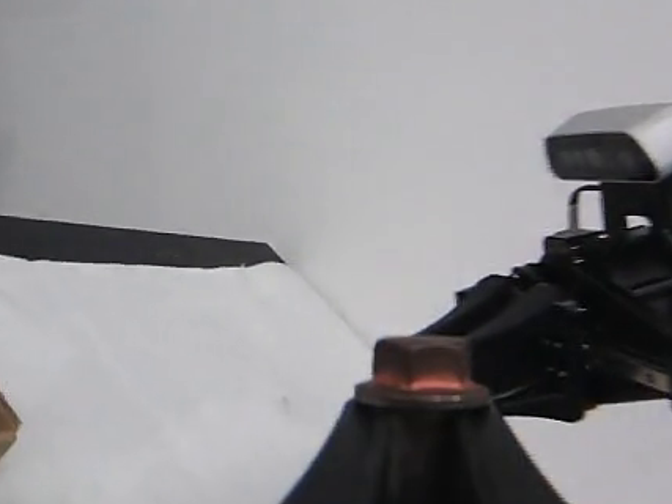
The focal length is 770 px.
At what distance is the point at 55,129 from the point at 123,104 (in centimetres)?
12.9

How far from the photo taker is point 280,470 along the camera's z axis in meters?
0.60

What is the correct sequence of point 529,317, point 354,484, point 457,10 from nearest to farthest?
1. point 354,484
2. point 529,317
3. point 457,10

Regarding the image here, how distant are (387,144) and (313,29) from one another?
0.16 metres

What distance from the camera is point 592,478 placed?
2.401ft

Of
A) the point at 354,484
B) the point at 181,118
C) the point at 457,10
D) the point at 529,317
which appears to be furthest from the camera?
the point at 181,118

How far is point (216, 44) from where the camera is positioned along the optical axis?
0.95 meters

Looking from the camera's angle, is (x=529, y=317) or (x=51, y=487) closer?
(x=529, y=317)

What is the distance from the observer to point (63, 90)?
3.573 ft

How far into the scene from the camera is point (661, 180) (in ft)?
0.98

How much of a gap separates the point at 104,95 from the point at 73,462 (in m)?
0.67

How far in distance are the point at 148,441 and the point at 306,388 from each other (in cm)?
20.3

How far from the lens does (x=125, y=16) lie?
1.02m

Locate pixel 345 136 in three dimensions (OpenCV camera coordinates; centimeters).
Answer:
(1.1, -12.8, 85.6)

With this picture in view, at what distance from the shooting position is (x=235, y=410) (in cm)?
63.3

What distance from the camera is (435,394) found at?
101 millimetres

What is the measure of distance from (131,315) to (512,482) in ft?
1.96

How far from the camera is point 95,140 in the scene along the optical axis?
3.479 ft

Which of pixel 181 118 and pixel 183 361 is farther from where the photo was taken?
pixel 181 118

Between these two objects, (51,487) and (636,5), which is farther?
(636,5)

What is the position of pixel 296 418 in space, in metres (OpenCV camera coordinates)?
(-0.033, 0.143, 0.678)

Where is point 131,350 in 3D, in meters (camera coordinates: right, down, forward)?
(-0.156, 0.076, 0.617)

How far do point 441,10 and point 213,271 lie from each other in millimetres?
356
